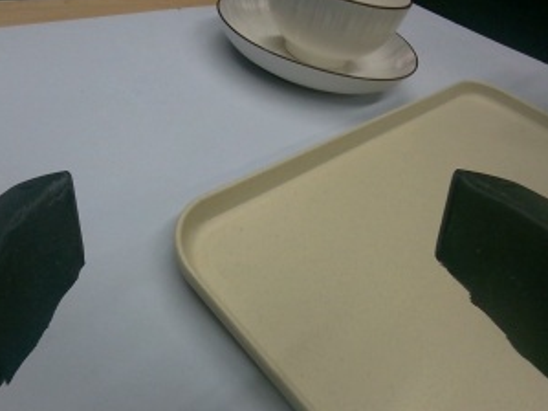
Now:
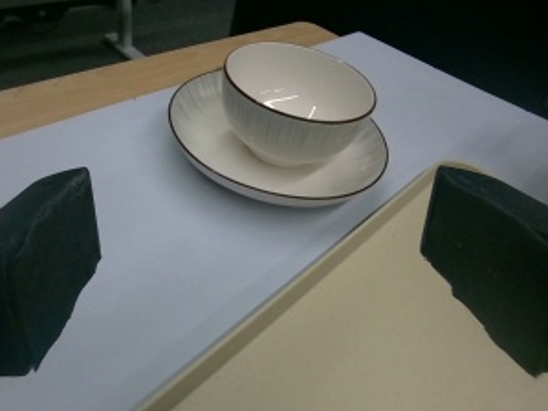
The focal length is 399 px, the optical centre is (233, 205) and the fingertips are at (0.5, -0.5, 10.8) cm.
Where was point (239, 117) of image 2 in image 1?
[286, 7]
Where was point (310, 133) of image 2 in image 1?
[353, 16]
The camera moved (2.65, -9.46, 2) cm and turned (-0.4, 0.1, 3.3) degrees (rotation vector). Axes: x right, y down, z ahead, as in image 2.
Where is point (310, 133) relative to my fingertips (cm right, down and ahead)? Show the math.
Match in image 1: (353, 16)
Lens distortion: small
Corrected for the turn = (353, 16) rotated by (0.4, -0.1, -3.3) degrees = (341, 6)
Parallax in y = 6 - 133 = -127 px
Pixels from centre = 6 - 205 = -199 px
Depth = (focal length * move down - pixels from centre * move ahead) / parallax = (399 * (-9.46) - (-199) * 2) / (-127) = (-3774.54 - (-398)) / (-127) = -3376.54 / (-127) = 26.6 cm
Right of the camera = (x - centre x) * depth / focal length = (310 - 233) * 26.6 / 399 = 5.1 cm
Down from the camera = (y - centre y) * depth / focal length = (133 - 205) * 26.6 / 399 = -4.8 cm
Offset = (right, down, depth) - fingertips = (5.1, -4.8, 26.6) - (0.5, -0.5, 10.8) = (4.6, -4.3, 15.8) cm
Between the fingers? no
